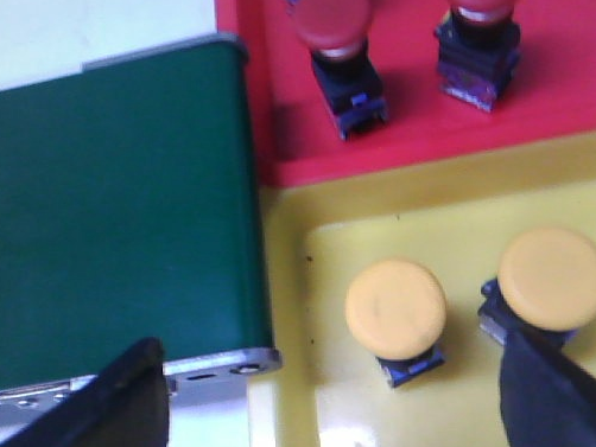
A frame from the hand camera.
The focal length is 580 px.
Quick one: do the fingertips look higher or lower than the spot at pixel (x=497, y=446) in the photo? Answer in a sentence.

The fingertips are higher in the photo.

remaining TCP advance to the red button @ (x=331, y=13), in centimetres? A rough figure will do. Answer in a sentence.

Moving straight along its axis, the tool tip reaches the level of the red button @ (x=331, y=13) after 18 cm.

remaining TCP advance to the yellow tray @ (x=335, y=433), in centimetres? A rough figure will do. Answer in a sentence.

Moving straight along its axis, the tool tip reaches the level of the yellow tray @ (x=335, y=433) after 12 cm.

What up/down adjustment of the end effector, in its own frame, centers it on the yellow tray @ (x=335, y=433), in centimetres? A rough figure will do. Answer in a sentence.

The up/down move of the end effector in its own frame that lines it up with the yellow tray @ (x=335, y=433) is 12 cm down.

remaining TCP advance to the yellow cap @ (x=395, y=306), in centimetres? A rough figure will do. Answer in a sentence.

Moving straight along its axis, the tool tip reaches the level of the yellow cap @ (x=395, y=306) after 9 cm.

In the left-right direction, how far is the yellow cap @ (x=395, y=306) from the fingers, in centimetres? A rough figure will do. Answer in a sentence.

The left/right displacement of the yellow cap @ (x=395, y=306) relative to the tool tip is 2 cm to the right.

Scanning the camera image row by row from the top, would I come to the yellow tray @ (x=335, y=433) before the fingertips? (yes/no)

No.

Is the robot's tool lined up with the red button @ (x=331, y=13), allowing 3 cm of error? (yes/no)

no

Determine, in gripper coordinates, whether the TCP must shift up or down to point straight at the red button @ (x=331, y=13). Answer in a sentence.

In the gripper's own frame, pointing straight at the red button @ (x=331, y=13) requires the gripper to move up.

